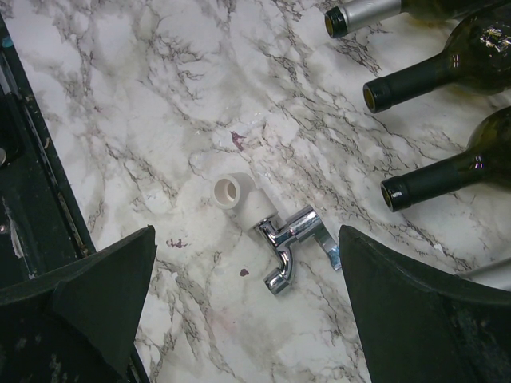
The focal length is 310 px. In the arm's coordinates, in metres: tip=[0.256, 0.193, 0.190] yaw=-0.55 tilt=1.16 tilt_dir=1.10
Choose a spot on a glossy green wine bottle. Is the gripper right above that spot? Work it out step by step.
Glossy green wine bottle: at (474, 60)
Going straight down, the gripper lands at: (284, 259)
Offset right in the image ≈ 0.173 m
Offset up in the image ≈ 0.156 m
Image right, in the arm's axes = (cos(yaw), sin(yaw)) = (cos(-0.55), sin(-0.55)) = (0.853, -0.523)
Image up, in the arm's axes = (-sin(yaw), cos(yaw)) = (0.523, 0.853)
Move = offset right * image right + offset up * image up = 0.173 * (0.853, -0.523) + 0.156 * (0.523, 0.853) = (0.229, 0.043) m
New position = tip + move = (0.256, 0.193) + (0.229, 0.043) = (0.485, 0.236) m
Distance to move = sqrt(0.229^2 + 0.043^2) = 0.233 m
Lined up (within 0.02 m)? 0.233 >= 0.02, so no
